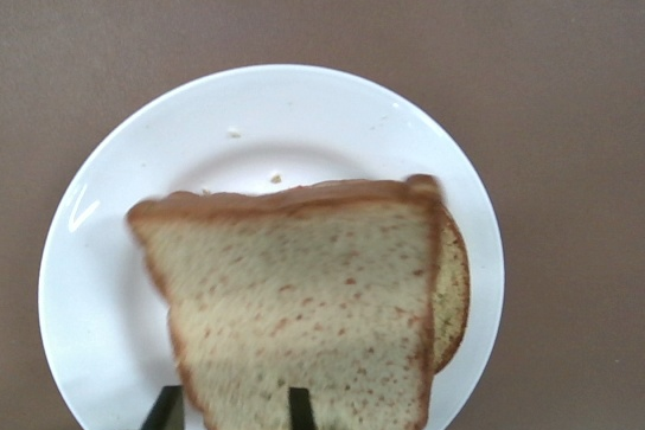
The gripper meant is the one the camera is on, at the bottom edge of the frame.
What's the approach distance from the fingertips to the round white plate at pixel [243, 117]?
a: 521 mm
b: 251 mm
c: 121 mm
d: 58 mm
Answer: d
